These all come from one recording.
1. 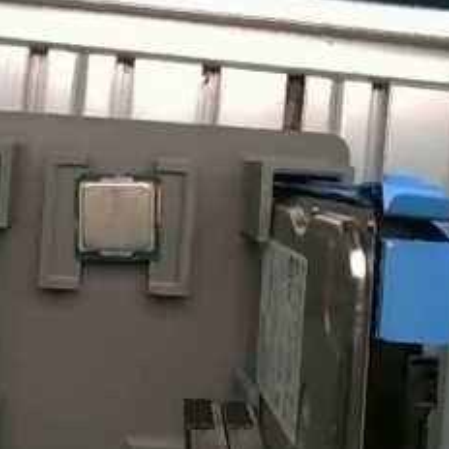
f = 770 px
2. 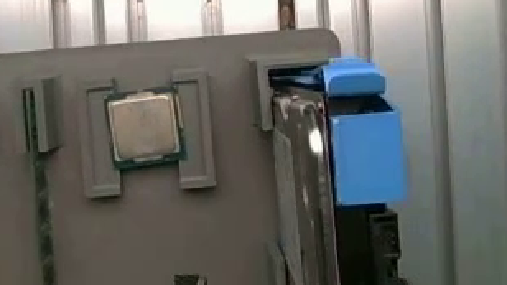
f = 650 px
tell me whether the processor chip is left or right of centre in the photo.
left
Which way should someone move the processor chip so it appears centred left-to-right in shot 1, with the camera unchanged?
right
